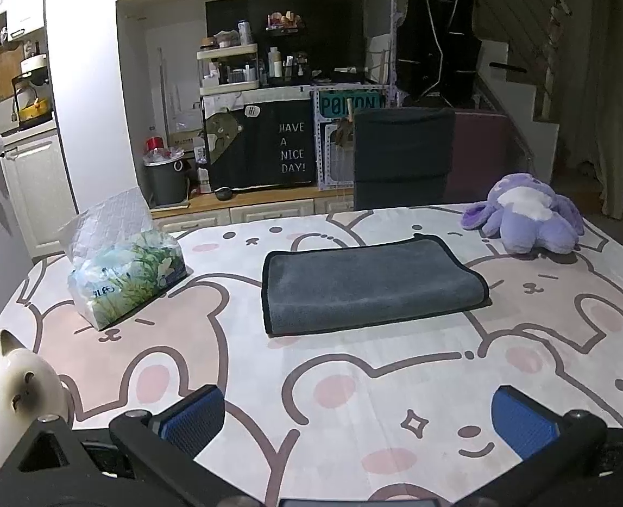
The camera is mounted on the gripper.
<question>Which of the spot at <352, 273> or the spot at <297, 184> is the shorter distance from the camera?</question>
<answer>The spot at <352, 273></answer>
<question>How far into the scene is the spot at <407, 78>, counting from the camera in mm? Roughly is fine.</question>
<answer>1999 mm</answer>
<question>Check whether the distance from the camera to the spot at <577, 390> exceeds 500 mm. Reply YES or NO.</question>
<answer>NO</answer>
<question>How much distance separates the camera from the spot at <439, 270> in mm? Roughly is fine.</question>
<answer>581 mm</answer>
